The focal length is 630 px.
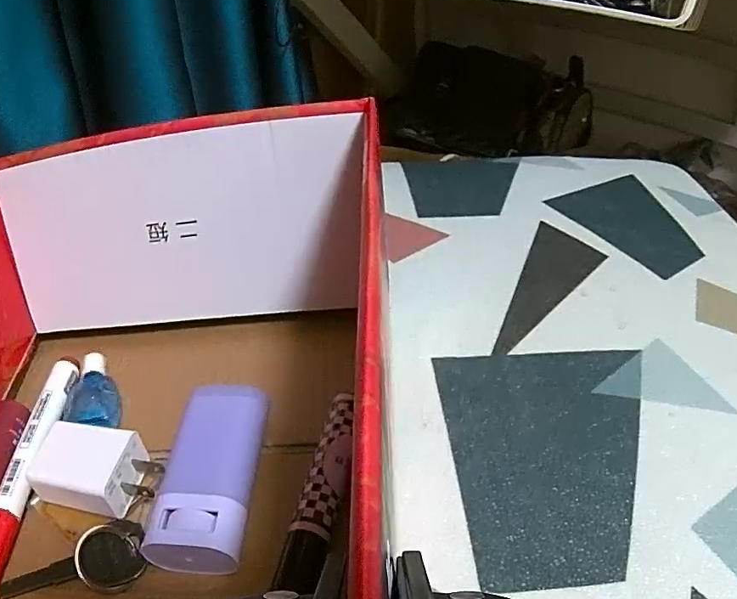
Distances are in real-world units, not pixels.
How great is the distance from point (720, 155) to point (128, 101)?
94.6 cm

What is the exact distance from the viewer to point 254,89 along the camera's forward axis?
68.7 centimetres

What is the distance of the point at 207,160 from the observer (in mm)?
316

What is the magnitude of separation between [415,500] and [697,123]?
39.22 inches

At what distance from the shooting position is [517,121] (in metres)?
0.906

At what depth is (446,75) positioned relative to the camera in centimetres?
94.8

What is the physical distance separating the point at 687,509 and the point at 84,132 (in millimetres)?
597

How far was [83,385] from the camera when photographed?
298 mm

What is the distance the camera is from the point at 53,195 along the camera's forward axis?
0.321m

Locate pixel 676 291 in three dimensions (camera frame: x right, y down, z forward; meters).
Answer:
(0.201, -0.012, 0.385)

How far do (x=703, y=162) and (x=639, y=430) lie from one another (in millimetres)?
916

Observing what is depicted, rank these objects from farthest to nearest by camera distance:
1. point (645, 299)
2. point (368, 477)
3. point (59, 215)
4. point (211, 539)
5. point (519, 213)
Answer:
point (519, 213)
point (645, 299)
point (59, 215)
point (211, 539)
point (368, 477)

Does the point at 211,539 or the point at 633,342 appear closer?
the point at 211,539

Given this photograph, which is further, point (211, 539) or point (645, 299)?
point (645, 299)

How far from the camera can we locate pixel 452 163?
0.551 m

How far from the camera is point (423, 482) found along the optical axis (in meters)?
0.274

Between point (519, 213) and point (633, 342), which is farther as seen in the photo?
point (519, 213)

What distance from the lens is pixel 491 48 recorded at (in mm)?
1113

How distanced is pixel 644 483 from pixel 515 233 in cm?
22.7

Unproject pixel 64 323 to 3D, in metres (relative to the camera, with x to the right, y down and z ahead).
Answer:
(-0.185, 0.008, 0.358)

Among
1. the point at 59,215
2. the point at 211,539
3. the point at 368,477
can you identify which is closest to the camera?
the point at 368,477

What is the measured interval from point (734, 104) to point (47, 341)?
106.2 centimetres

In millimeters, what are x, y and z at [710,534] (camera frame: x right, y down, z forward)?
(152, 98, 237)
